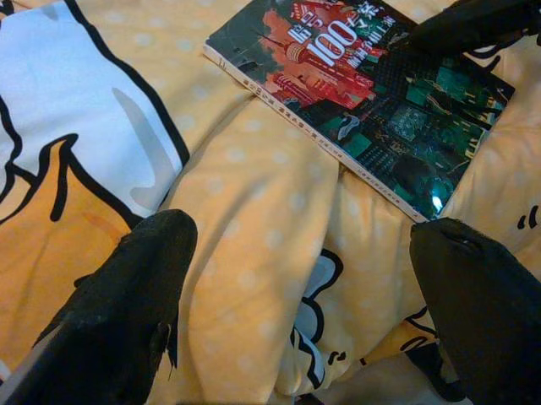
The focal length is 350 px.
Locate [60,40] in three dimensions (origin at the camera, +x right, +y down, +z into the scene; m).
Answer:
(-0.136, -0.105, 0.220)

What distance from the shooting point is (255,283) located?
0.20 metres

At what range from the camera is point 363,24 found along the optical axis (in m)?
0.27

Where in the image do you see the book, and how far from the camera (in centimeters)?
(363,94), 25.6 centimeters

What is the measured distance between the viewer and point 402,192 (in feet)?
0.79

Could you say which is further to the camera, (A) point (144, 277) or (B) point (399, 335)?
(B) point (399, 335)

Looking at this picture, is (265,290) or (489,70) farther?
(489,70)

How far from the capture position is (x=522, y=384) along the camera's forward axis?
0.06 m

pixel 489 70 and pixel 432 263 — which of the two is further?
pixel 489 70

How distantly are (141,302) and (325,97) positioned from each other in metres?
0.21

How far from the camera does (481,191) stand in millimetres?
257

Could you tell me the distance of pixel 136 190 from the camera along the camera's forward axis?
0.654 feet

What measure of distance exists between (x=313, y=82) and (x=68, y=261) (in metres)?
0.20

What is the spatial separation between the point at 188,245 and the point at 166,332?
0.03 meters

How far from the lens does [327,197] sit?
0.23 metres

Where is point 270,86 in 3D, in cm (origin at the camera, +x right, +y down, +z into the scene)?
(-0.1, -8.2, 23.9)

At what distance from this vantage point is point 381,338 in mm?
327

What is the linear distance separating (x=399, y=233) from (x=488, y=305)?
0.19 m
